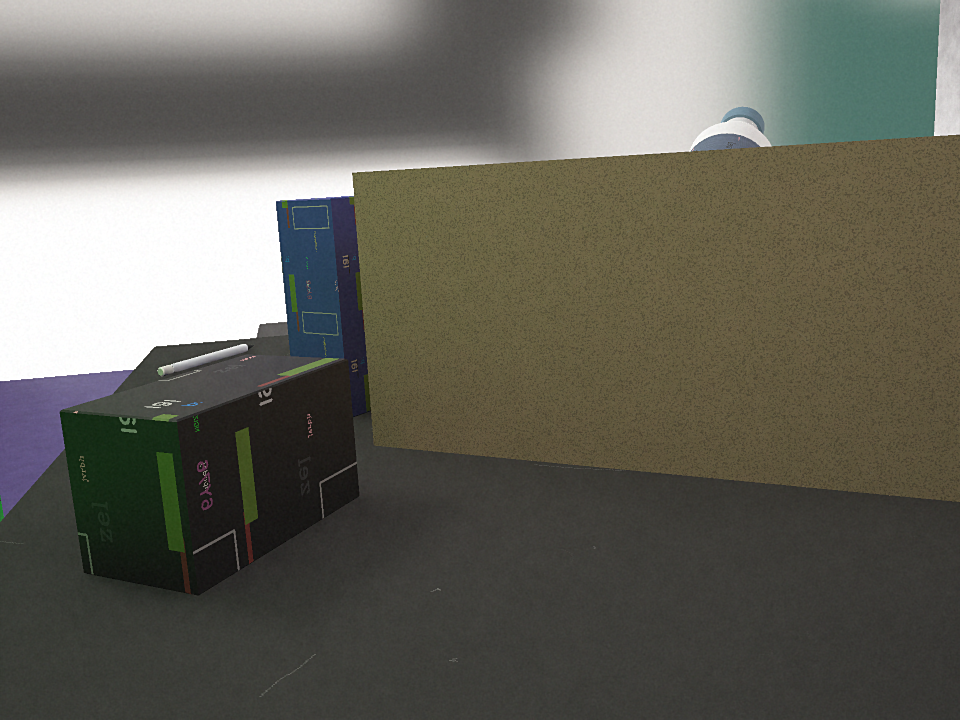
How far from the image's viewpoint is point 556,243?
1.589ft

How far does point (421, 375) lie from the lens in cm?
53.9

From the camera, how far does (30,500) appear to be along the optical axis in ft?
1.627

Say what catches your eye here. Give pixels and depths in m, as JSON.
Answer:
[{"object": "box", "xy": [209, 468], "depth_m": 0.369}]

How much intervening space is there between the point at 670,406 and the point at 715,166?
4.97 inches

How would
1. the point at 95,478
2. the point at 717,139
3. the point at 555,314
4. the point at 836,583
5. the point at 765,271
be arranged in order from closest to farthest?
1. the point at 836,583
2. the point at 95,478
3. the point at 765,271
4. the point at 555,314
5. the point at 717,139

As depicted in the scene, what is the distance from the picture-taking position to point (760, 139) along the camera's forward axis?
556 mm

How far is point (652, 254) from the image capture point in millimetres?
462

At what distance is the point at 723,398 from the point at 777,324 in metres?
0.047

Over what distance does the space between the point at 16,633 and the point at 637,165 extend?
35.0 centimetres

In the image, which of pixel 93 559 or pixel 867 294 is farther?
pixel 867 294

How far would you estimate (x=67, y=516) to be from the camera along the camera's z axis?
0.468 m

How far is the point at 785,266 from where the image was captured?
43.5 cm

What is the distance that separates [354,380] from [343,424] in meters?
0.180

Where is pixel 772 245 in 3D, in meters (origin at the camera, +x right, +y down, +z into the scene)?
(0.143, -0.056, 0.436)

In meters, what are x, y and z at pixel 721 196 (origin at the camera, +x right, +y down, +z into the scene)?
(0.120, -0.081, 0.441)

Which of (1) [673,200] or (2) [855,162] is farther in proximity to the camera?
(1) [673,200]

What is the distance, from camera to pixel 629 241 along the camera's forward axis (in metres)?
0.466
